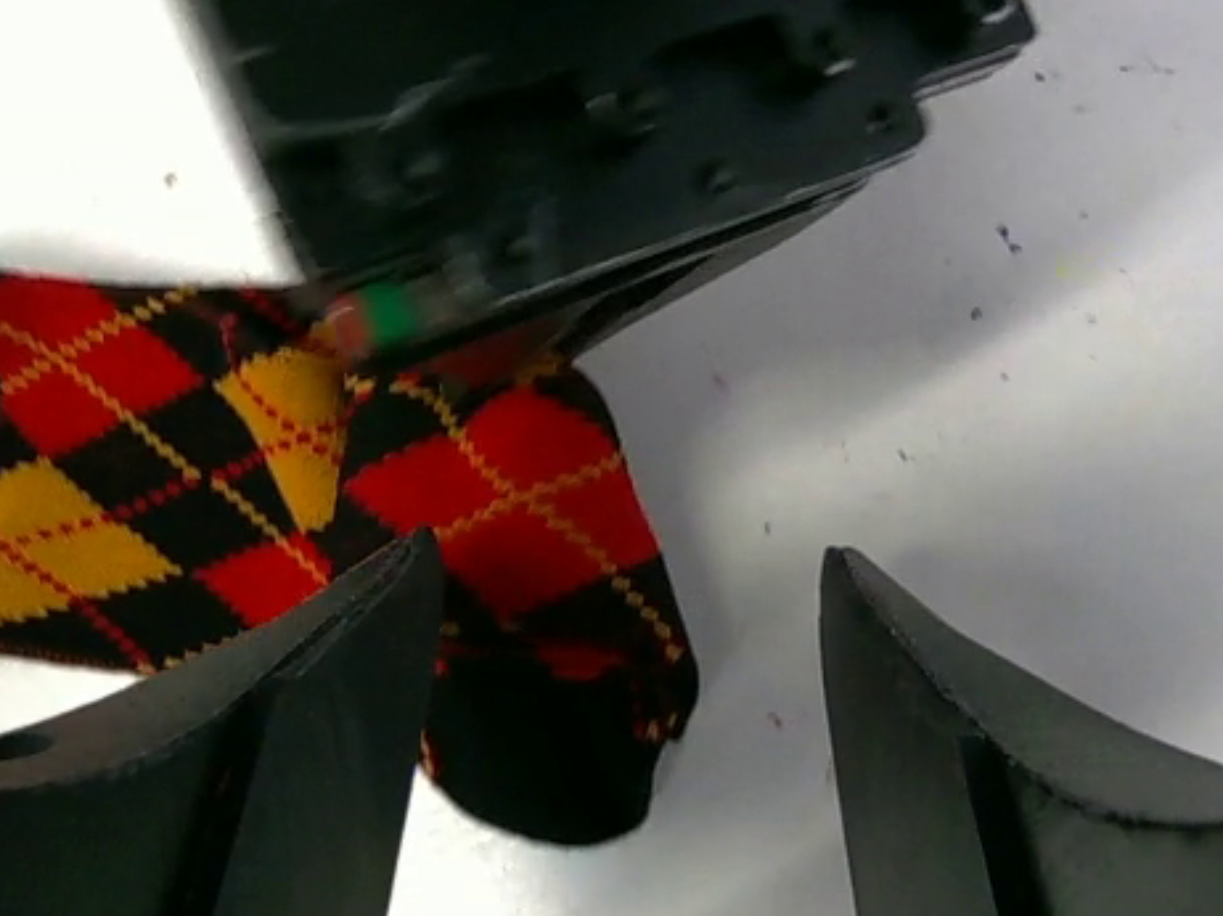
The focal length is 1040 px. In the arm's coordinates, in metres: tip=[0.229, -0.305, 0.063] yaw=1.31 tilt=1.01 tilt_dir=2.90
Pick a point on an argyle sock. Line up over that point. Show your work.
Argyle sock: at (83, 475)
Going straight down, the gripper lands at: (635, 567)
Error right in the picture ≈ -0.110 m
Error up in the picture ≈ 0.017 m
Picture right, in the arm's axes = (cos(yaw), sin(yaw)) = (cos(1.31), sin(1.31)) = (0.258, 0.966)
Picture up, in the arm's axes = (-sin(yaw), cos(yaw)) = (-0.966, 0.258)
Move = error right · picture right + error up · picture up = -0.110 · (0.258, 0.966) + 0.017 · (-0.966, 0.258) = (-0.045, -0.102) m
Target = tip + move = (0.229, -0.305) + (-0.045, -0.102) = (0.184, -0.407) m
Length of the move = √((-0.045)² + (-0.102)²) = 0.111 m
Lined up before the move (within 0.02 m)? 0.111 ≥ 0.02, so no
